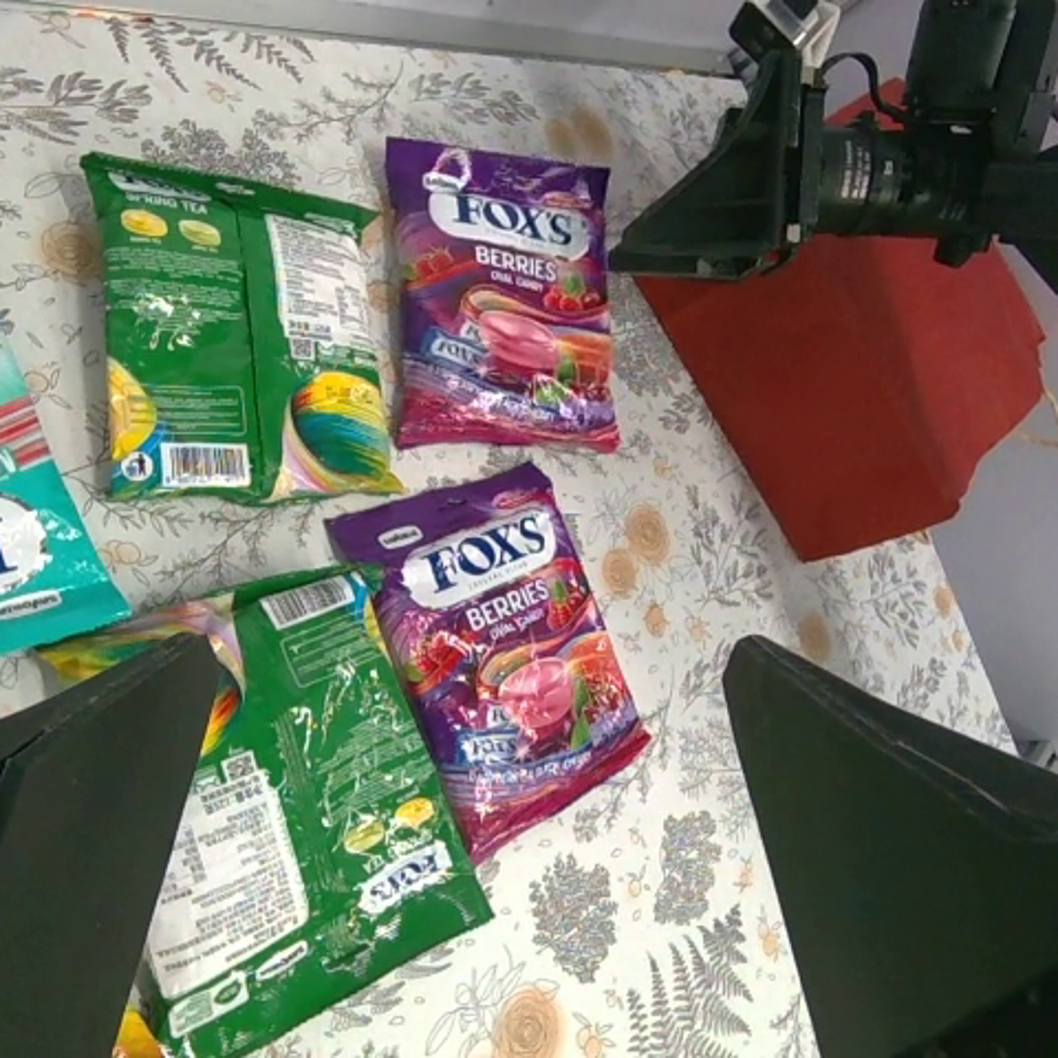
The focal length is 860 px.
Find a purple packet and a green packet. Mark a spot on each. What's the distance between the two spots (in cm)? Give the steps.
Purple packet: at (499, 232), depth ~ 48.6 cm
Green packet: at (241, 347), depth ~ 36.9 cm
Offset across the image ~ 14.5 cm
Depth offset = 48.6 - 36.9 = 11.7 cm
Distance = sqrt(offset across the image**2 + depth offset**2) = sqrt(14.5**2 + 11.7**2) = 18.6 cm
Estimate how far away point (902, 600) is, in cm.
73.1
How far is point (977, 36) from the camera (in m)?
0.42
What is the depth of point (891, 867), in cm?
9.1
